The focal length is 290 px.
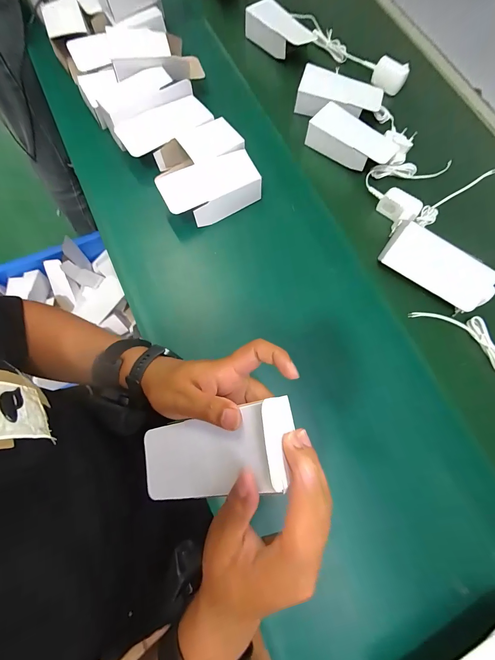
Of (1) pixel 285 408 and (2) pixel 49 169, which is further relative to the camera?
(2) pixel 49 169

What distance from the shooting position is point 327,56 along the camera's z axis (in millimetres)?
589

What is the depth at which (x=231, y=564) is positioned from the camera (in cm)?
19.6

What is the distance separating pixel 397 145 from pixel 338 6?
67.5cm

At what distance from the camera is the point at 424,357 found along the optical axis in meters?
0.416

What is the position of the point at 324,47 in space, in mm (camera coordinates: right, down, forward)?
(157, -576, 600)

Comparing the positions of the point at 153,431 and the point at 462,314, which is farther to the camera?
the point at 462,314

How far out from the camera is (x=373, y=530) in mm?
354

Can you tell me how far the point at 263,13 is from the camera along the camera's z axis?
58.2 cm

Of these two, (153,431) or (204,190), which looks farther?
(204,190)

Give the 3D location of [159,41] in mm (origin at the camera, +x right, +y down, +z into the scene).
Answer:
(-145, -476, 485)

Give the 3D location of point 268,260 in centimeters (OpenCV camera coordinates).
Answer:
(4.7, -15.0, 63.6)

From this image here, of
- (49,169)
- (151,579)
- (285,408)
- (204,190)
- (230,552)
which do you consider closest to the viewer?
(230,552)

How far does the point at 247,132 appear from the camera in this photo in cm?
58.1

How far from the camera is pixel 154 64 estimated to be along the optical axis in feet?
1.492

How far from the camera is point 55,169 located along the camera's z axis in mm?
814

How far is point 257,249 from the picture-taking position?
0.622 metres

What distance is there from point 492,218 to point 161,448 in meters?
0.711

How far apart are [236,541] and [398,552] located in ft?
0.870

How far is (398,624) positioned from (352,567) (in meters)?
0.065

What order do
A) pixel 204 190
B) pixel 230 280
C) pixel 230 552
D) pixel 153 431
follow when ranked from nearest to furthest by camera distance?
pixel 230 552
pixel 153 431
pixel 204 190
pixel 230 280

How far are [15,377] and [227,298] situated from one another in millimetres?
462

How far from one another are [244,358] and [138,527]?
265mm
